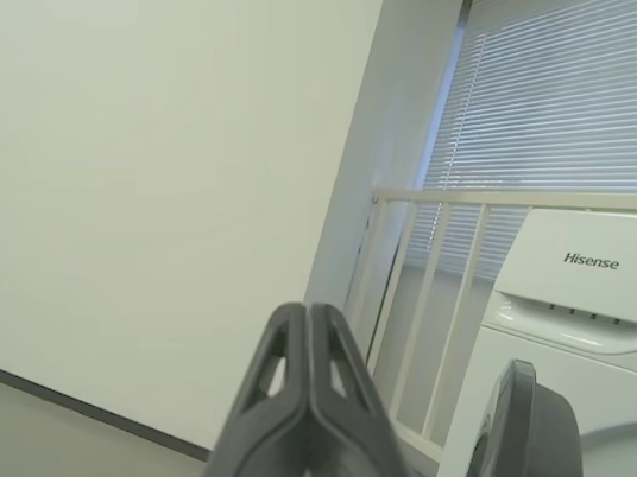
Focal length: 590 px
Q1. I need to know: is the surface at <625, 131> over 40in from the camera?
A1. yep

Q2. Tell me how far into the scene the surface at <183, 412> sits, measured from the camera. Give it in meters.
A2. 1.730m

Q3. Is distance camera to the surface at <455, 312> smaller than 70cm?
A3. nope

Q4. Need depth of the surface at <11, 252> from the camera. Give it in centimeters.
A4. 187.2cm

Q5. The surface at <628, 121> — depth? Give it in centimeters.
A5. 136.9cm

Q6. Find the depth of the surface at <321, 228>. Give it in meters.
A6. 1.655m

